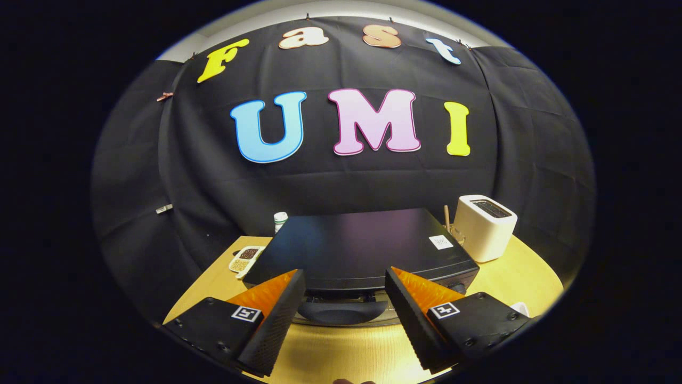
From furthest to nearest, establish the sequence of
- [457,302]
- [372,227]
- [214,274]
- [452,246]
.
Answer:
[214,274] > [372,227] > [452,246] > [457,302]

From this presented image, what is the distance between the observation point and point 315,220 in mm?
356

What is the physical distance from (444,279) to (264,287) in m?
0.20

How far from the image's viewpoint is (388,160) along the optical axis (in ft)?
2.17

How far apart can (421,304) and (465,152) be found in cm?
85.9

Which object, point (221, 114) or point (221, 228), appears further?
point (221, 228)

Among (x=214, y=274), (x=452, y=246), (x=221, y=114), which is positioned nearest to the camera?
(x=452, y=246)

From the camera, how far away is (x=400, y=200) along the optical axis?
2.355 ft

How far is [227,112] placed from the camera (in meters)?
0.53

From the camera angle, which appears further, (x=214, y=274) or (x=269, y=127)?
(x=269, y=127)

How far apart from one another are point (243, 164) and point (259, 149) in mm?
102

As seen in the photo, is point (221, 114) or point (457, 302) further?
point (221, 114)

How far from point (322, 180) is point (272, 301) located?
0.60m

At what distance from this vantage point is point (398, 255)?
8.91 inches

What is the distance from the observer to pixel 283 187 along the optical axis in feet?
2.17

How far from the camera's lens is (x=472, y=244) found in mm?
401

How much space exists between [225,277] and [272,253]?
1.023ft

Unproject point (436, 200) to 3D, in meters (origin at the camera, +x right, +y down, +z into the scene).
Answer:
(0.420, 0.006, 0.731)

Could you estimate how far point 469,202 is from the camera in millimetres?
427

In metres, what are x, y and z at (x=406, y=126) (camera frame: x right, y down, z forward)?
(0.245, -0.333, 0.615)

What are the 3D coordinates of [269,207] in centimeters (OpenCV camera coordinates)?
(-31.7, 3.9, 68.3)

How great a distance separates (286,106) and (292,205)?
0.46 metres

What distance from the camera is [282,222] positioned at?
0.39 metres
